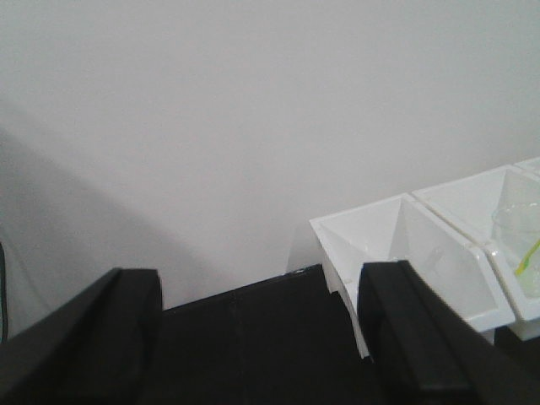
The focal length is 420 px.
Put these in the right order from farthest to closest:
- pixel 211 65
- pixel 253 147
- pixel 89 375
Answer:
pixel 253 147 → pixel 211 65 → pixel 89 375

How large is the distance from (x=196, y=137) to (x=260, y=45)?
165mm

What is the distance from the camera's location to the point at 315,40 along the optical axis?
0.61 metres

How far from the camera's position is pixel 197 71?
60.2cm

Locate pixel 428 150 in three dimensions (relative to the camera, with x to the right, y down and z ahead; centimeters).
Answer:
(27.0, -5.8, 68.8)

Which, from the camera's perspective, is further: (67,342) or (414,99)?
(414,99)

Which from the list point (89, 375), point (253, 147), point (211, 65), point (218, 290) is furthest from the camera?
point (218, 290)

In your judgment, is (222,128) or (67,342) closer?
(67,342)

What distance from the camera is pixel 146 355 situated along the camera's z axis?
0.332 ft

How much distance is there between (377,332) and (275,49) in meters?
0.56

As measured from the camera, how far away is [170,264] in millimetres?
696

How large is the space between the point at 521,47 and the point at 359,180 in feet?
1.05

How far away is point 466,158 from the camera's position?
702mm

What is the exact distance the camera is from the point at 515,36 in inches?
25.39

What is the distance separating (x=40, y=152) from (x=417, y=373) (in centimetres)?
65.0

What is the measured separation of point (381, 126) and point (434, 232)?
0.658 ft

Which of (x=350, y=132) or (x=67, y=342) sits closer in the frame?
(x=67, y=342)

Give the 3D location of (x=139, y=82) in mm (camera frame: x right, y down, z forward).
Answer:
(-178, -149, 598)

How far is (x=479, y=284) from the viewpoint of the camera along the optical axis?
462mm

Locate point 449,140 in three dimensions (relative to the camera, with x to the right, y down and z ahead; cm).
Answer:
(30.4, -7.5, 68.7)

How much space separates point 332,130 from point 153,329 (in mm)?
580

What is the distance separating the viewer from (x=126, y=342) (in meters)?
0.08

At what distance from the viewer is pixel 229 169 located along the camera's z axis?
0.66 meters
